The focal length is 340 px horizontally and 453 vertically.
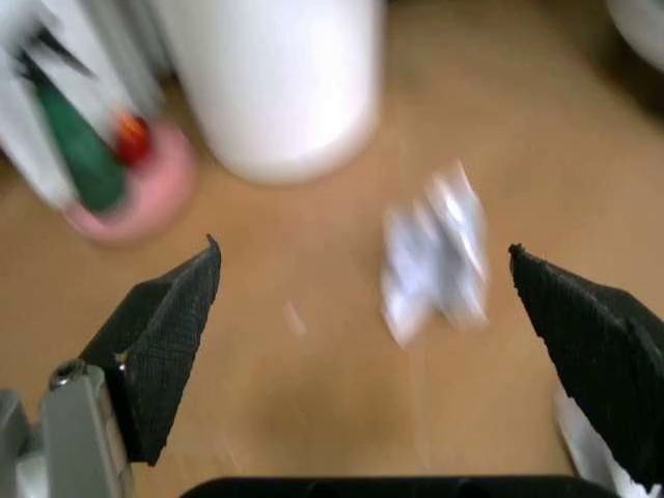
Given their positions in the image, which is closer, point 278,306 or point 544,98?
point 278,306

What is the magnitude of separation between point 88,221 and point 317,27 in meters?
0.44

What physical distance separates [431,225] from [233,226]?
305mm

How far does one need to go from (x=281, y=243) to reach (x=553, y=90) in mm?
513

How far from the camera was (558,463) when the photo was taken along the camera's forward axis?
314mm

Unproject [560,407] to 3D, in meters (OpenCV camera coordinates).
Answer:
(0.236, 0.118, 0.336)

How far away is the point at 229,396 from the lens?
389 millimetres

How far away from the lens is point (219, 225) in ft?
1.73

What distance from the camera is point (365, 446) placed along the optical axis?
34.3cm

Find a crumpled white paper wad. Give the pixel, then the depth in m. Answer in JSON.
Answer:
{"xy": [437, 255], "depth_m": 0.370}

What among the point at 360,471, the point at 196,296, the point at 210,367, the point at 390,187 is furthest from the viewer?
the point at 390,187

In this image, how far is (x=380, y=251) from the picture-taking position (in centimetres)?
46.2

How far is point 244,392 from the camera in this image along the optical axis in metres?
0.39

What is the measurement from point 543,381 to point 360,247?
0.24m

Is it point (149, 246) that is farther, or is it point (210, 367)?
point (149, 246)

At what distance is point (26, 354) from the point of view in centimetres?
45.7

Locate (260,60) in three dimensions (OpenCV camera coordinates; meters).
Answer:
(-0.088, -0.187, 0.435)

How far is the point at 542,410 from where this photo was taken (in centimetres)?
33.7
